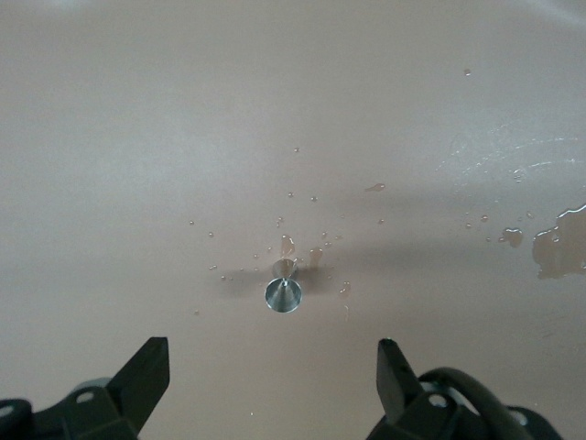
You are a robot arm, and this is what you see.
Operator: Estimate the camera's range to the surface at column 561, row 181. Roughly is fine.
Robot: approx. 56 centimetres
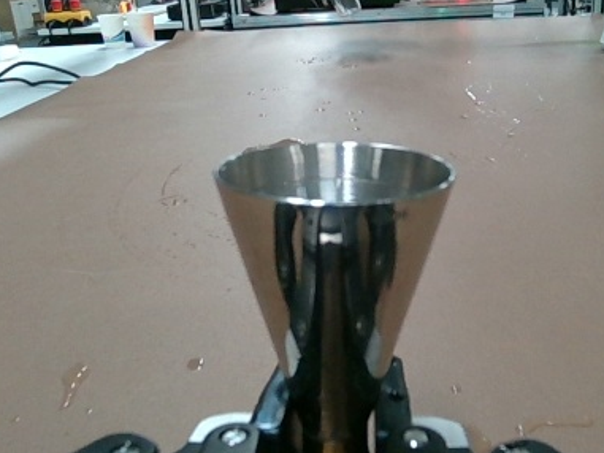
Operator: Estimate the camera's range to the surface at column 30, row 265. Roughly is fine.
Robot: approx. 42 centimetres
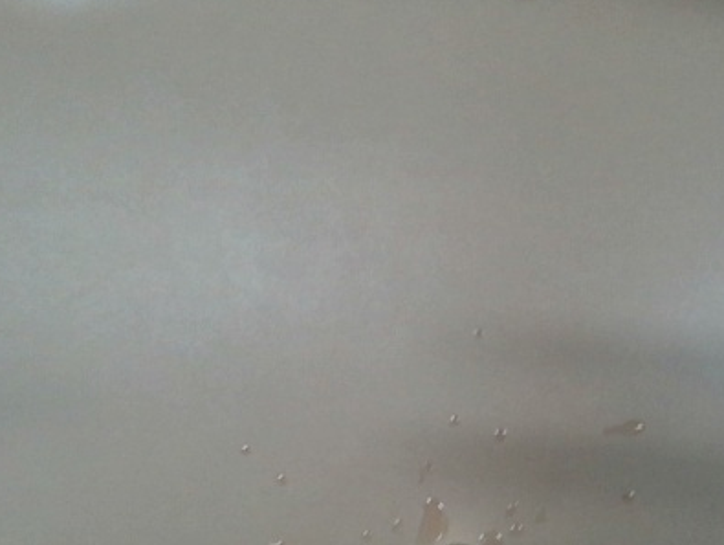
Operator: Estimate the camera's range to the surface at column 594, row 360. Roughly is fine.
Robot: approx. 53 centimetres
